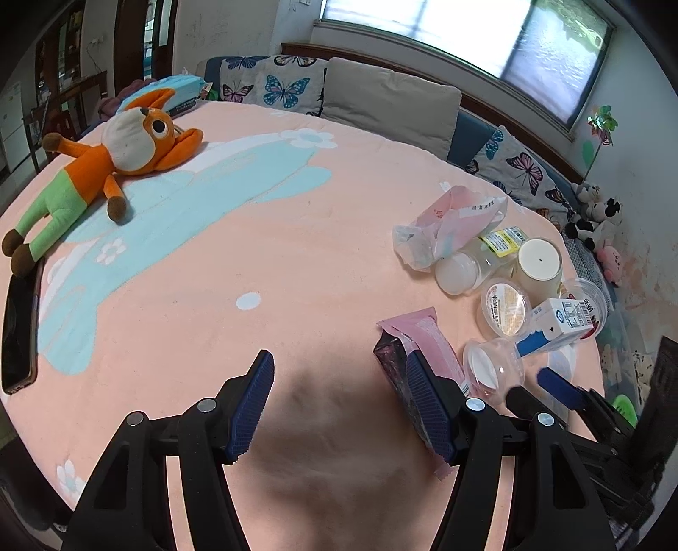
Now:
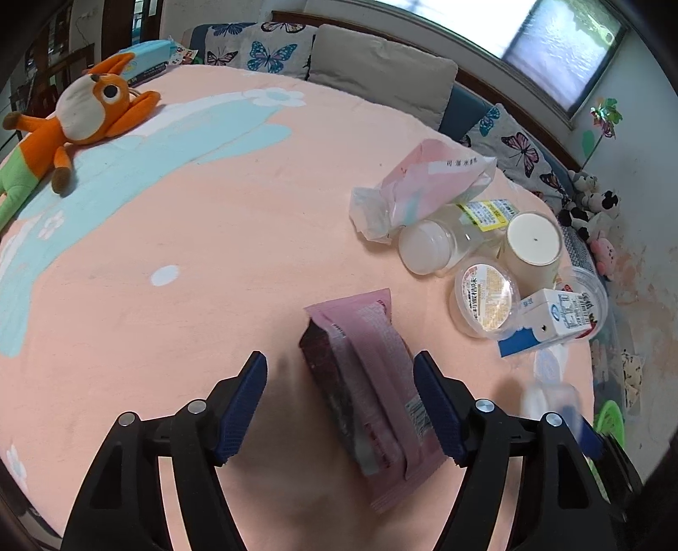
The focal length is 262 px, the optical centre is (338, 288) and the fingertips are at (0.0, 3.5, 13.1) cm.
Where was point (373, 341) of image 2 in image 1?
[431, 345]
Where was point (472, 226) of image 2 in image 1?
[490, 253]
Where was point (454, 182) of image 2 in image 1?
[478, 221]
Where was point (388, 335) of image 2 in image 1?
[441, 341]
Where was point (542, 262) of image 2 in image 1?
[546, 278]
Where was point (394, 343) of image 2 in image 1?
[445, 346]
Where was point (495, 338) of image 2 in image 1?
[514, 341]
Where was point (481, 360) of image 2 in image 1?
[505, 359]
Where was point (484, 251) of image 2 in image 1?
[501, 272]
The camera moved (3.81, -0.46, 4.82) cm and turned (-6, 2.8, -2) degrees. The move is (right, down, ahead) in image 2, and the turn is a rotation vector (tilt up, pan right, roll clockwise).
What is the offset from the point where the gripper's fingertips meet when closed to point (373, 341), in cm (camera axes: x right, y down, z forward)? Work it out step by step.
In image 1: (431, 345)
Lens distortion: too large to triangulate
Depth ≈ 13.5 cm
Right of the camera = (x - centre x) · depth / focal length = (373 - 338) · 13.5 / 262 = 1.8 cm
Down from the camera = (y - centre y) · depth / focal length = (341 - 288) · 13.5 / 262 = 2.7 cm
From the fingertips = (right, down, depth) - fingertips = (1.8, 2.7, 13.5) - (0.0, 3.5, 13.1) = (1.8, -0.8, 0.4) cm
Between the fingers? maybe
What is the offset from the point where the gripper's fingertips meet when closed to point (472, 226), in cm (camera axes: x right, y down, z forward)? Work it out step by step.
In image 1: (490, 253)
Lens distortion: too large to triangulate
Depth ≈ 18.3 cm
Right of the camera ≈ 10.6 cm
Down from the camera ≈ -4.9 cm
From the fingertips = (right, down, depth) - fingertips = (10.6, -4.9, 18.3) - (0.0, 3.5, 13.1) = (10.6, -8.4, 5.2) cm
Between the fingers? no
